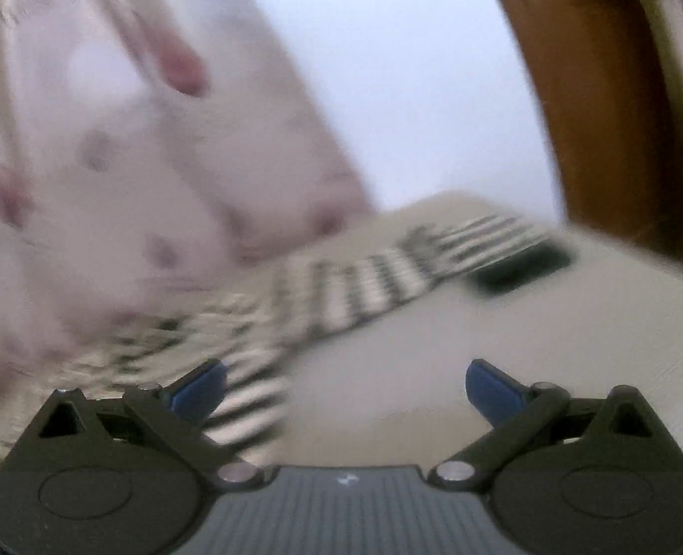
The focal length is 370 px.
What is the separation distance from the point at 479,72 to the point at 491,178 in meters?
0.192

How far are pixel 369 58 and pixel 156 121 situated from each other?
34.3 centimetres

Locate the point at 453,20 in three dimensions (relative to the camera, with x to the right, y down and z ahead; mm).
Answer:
(186, -428, 493)

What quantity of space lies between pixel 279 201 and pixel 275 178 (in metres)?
0.036

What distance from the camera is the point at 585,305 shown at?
27.0 centimetres

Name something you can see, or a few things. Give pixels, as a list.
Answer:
- dark cuff (520, 268)

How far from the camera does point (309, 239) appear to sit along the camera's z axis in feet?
1.947

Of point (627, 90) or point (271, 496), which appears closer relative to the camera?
point (271, 496)

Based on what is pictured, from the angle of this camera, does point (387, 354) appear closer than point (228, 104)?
Yes

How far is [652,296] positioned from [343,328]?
12.06 inches

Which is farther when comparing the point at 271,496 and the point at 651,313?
the point at 651,313

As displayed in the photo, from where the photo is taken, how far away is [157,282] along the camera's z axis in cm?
59.1

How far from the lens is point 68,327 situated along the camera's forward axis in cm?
57.0

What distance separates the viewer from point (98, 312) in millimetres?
581

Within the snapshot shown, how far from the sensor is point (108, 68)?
435 mm

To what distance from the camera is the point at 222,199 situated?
0.532 metres

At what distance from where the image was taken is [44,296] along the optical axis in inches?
20.96

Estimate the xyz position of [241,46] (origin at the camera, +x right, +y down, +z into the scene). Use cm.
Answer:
(-14.7, -33.4, 45.2)
